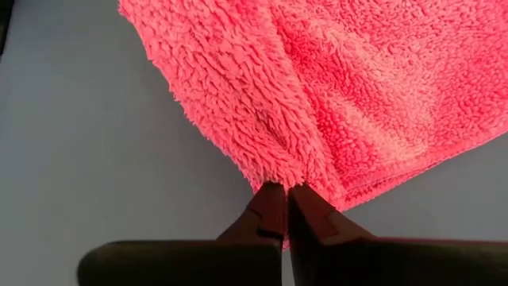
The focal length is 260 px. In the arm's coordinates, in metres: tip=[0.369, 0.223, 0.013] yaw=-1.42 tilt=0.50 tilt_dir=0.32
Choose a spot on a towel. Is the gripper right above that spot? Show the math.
Towel: at (341, 91)
Where the gripper would land: (279, 187)
Offset right in the picture ≈ 0.026 m
Offset up in the picture ≈ 0.040 m
Picture right, in the arm's axes = (cos(yaw), sin(yaw)) = (cos(-1.42), sin(-1.42)) = (0.150, -0.989)
Picture up, in the arm's axes = (-sin(yaw), cos(yaw)) = (0.989, 0.150)
Move = offset right × picture right + offset up × picture up = 0.026 × (0.150, -0.989) + 0.040 × (0.989, 0.150) = (0.043, -0.020) m
New position = tip + move = (0.369, 0.223) + (0.043, -0.020) = (0.412, 0.203) m
Length of the move = √(0.043² + (-0.020)²) = 0.047 m
Lined up (within 0.02 m)? 0.047 ≥ 0.02, so no
